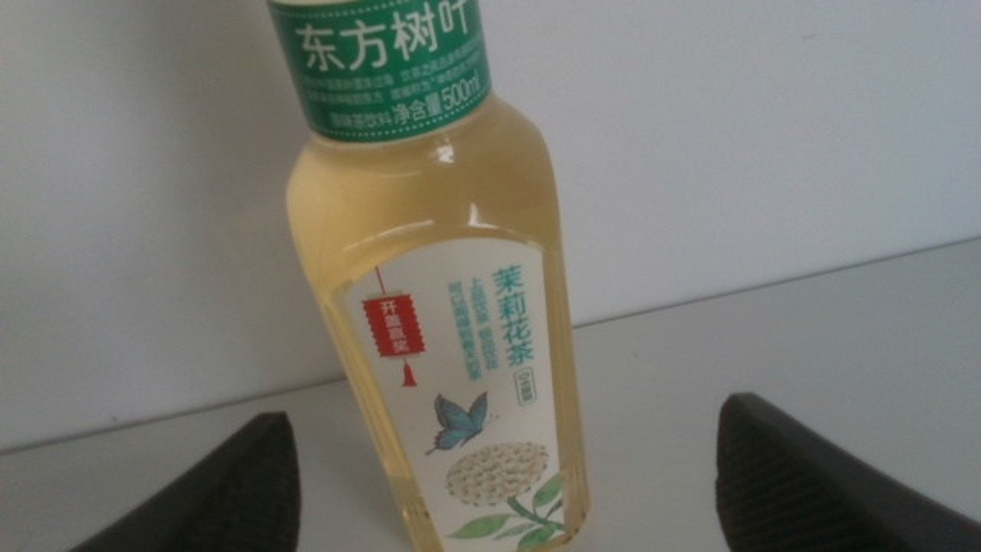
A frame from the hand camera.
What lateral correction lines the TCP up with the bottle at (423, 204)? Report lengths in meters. 0.018 meters to the left, roughly.
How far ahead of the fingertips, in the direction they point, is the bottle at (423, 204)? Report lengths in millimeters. 40 millimeters or so.
